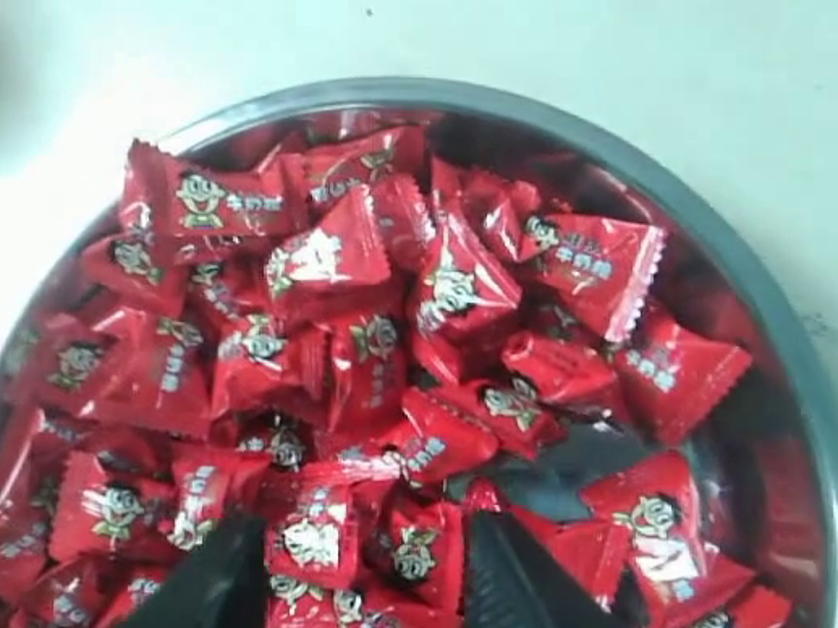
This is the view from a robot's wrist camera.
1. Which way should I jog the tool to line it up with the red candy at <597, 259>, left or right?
Right, as far as I can tell.
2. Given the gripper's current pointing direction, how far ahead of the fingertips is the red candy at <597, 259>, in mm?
Still 97 millimeters.
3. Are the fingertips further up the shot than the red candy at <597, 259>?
No.
